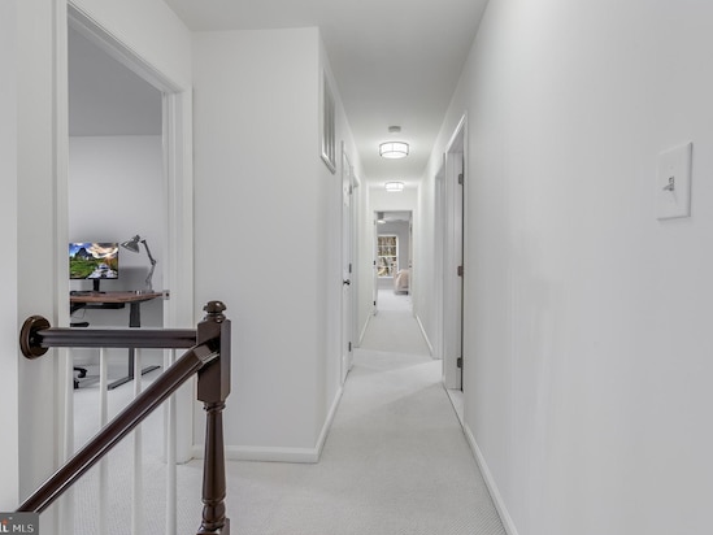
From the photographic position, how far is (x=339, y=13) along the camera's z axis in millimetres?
2383

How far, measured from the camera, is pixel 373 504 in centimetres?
215

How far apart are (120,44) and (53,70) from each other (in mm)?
500

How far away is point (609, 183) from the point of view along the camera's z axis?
104 cm

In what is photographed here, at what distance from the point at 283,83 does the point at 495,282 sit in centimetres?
164

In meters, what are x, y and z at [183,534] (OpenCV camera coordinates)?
(-0.75, 1.16, 1.96)

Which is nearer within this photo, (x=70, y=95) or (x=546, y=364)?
(x=546, y=364)

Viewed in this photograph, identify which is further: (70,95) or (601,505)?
(70,95)

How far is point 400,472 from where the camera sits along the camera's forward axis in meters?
2.47

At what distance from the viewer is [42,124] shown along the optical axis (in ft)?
4.98

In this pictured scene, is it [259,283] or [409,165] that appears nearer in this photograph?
[259,283]

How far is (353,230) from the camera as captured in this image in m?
5.28

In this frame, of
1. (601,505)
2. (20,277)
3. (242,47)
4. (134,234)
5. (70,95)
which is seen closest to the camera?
(601,505)

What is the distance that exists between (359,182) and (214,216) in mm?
3141

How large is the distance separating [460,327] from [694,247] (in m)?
3.24

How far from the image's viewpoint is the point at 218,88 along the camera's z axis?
261 centimetres

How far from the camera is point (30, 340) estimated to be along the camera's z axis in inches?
56.7

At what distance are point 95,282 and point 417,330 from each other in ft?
14.6

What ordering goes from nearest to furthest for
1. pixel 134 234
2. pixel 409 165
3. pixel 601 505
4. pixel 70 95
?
1. pixel 601 505
2. pixel 70 95
3. pixel 134 234
4. pixel 409 165

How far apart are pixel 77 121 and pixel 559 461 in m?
4.96

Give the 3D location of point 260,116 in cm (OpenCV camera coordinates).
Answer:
(-56, -88, 259)

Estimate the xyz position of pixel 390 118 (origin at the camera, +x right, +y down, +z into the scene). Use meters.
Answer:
(0.32, -1.42, 4.21)

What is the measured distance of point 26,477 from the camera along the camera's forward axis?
1.49m
